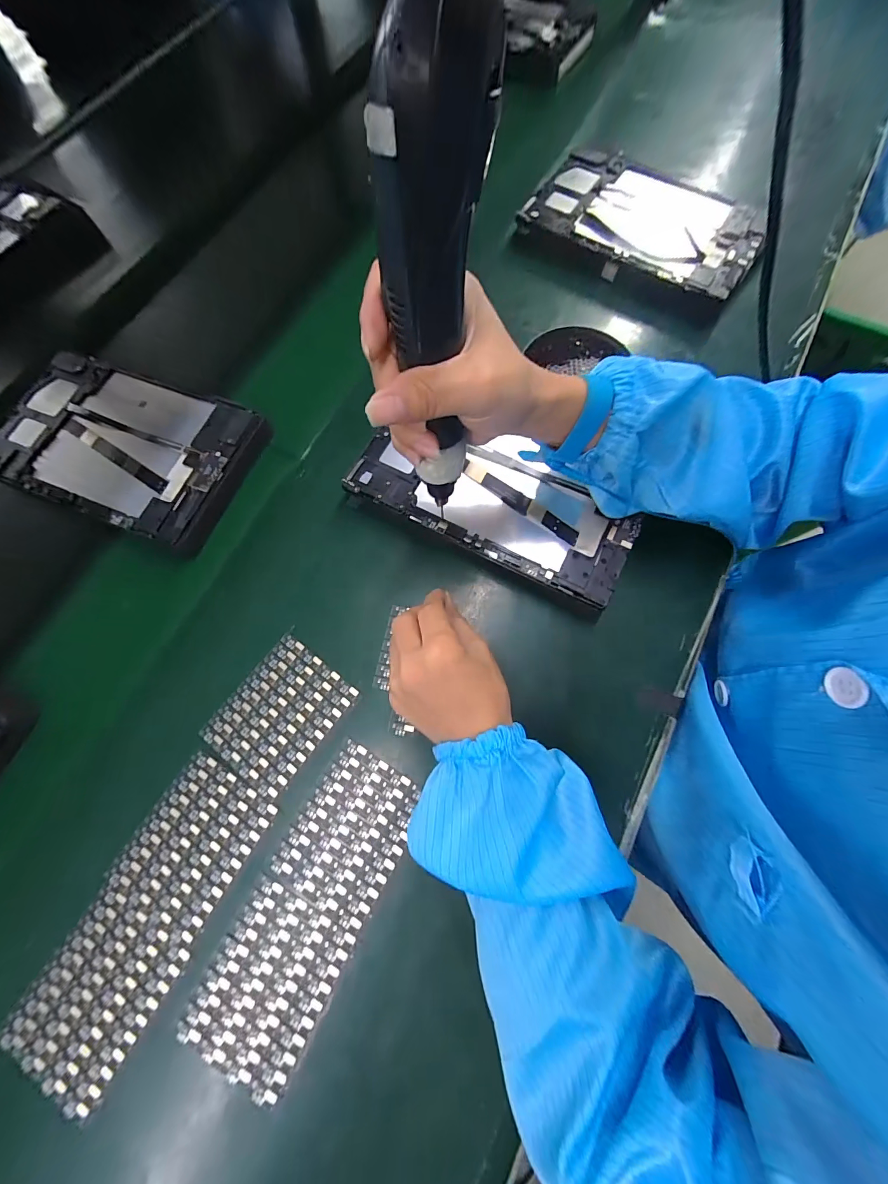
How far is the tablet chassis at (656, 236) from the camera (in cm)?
43.2
